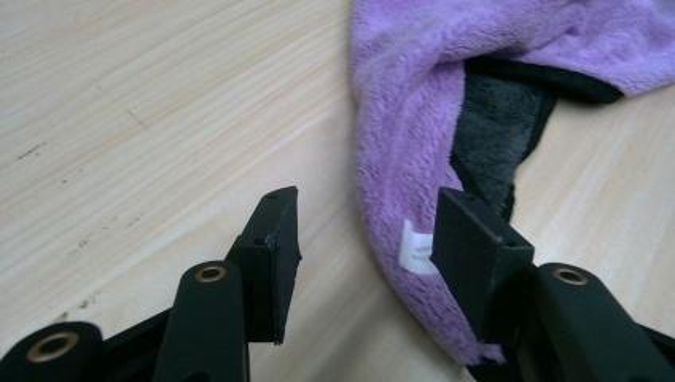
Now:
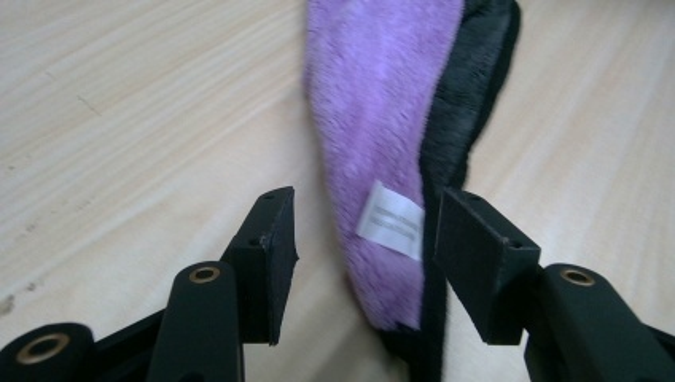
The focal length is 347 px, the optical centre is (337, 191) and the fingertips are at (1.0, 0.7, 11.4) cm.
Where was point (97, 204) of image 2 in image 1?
[147, 220]
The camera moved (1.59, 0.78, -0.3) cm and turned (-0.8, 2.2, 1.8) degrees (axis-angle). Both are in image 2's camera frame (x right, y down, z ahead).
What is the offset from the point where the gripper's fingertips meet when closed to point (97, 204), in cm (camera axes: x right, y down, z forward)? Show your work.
Match in image 1: (147, 220)
Lens distortion: small
Corrected for the turn = (147, 220) rotated by (0.8, -2.2, -1.8) degrees = (131, 222)
Shift in x = 131 - 97 = 34 px
Pixels from centre = 131 - 337 = -206 px
Depth = (focal length × move right - pixels from centre × move ahead) / shift = (347 × 1.59 - (-206) × (-0.3)) / 34 = (551.73 - 61.8) / 34 = 489.93 / 34 = 14.4 cm
Right of the camera ≈ -10.1 cm
Down from the camera ≈ 0.6 cm
From the fingertips = (right, down, depth) - fingertips = (-10.1, 0.6, 14.4) - (1.0, 0.7, 11.4) = (-11.1, -0.1, 3.0) cm
Between the fingers? no
